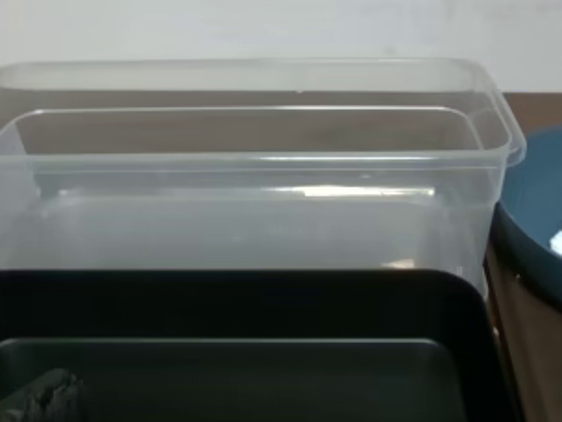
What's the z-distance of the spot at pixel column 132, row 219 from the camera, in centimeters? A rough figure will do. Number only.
32

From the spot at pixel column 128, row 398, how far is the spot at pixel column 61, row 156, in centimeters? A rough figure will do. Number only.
12

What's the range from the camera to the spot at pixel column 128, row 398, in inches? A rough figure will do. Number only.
12

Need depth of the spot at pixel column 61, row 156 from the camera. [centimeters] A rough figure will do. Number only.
30

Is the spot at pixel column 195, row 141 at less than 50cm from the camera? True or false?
true

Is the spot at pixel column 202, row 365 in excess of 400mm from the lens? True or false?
false

